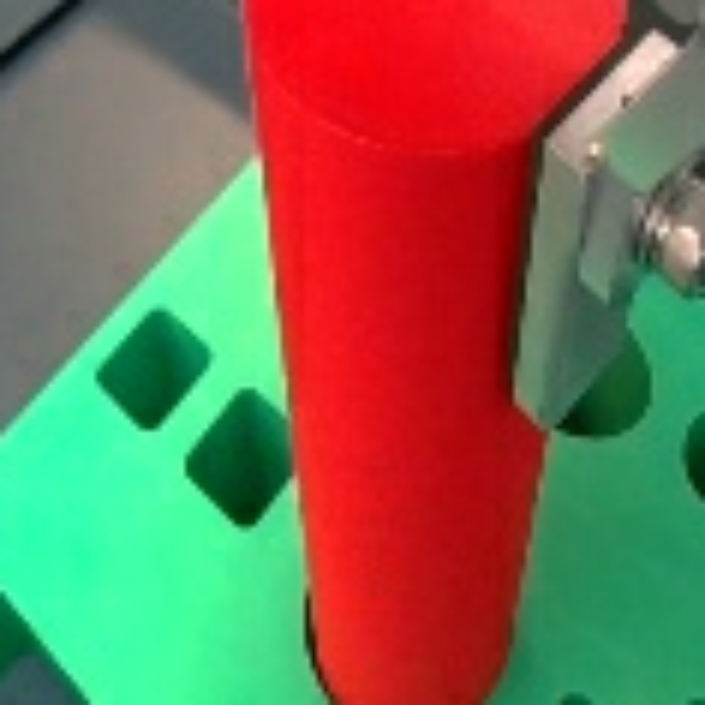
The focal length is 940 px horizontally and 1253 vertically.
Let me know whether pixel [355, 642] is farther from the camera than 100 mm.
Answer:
Yes.
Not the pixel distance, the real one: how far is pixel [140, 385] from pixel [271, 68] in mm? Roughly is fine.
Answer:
187 mm.
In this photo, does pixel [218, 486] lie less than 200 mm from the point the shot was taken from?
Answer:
No.
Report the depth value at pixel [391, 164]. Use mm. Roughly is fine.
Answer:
113 mm.
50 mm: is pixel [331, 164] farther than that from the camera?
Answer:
Yes.
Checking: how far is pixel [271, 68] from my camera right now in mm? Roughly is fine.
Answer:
118 mm.
